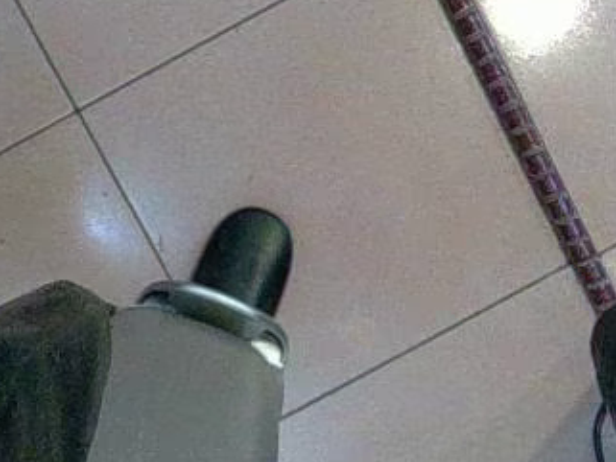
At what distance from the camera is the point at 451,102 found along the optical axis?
0.640m

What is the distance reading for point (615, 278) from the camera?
0.641m

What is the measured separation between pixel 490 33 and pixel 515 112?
0.215 feet

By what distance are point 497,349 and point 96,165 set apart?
1.208 ft

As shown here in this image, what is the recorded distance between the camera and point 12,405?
0.226 feet

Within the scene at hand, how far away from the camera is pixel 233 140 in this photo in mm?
631

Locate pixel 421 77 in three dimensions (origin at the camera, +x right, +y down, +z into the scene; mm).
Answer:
(91, -124, 637)

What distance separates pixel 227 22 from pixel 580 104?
11.29 inches

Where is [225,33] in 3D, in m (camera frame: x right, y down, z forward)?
(-0.066, -0.154, 0.611)

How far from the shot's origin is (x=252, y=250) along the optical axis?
0.624 m

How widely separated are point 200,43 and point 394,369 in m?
0.310

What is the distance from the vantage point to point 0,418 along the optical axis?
66 mm

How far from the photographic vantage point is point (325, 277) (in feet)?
2.110

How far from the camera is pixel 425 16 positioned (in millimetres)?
633

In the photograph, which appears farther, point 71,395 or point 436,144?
point 436,144

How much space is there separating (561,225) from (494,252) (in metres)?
0.059

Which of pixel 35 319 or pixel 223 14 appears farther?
pixel 223 14

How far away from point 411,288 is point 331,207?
0.095 meters

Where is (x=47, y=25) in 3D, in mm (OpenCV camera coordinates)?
(-205, -160, 603)

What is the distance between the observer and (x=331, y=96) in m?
0.633

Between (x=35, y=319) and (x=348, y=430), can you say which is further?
(x=348, y=430)
